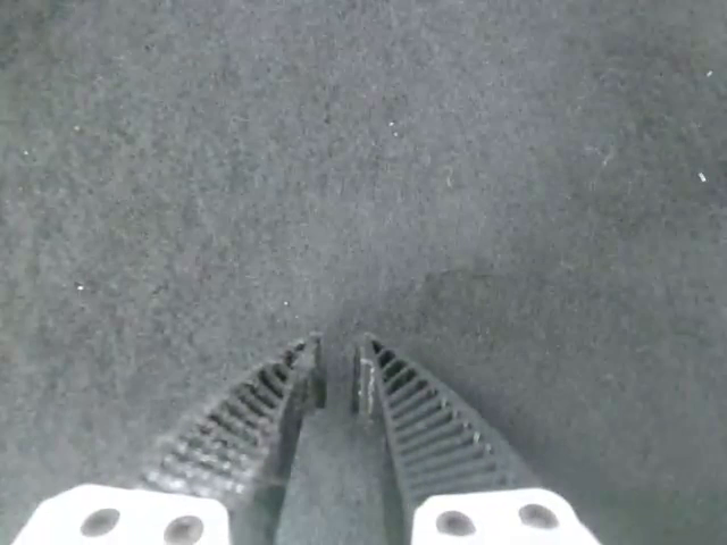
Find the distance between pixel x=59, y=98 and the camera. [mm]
approx. 150 millimetres

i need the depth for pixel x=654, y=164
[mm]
approx. 145 millimetres

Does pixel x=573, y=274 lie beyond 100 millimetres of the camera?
yes

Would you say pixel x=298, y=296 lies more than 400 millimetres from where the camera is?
no

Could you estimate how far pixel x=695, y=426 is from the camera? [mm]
approx. 140 millimetres

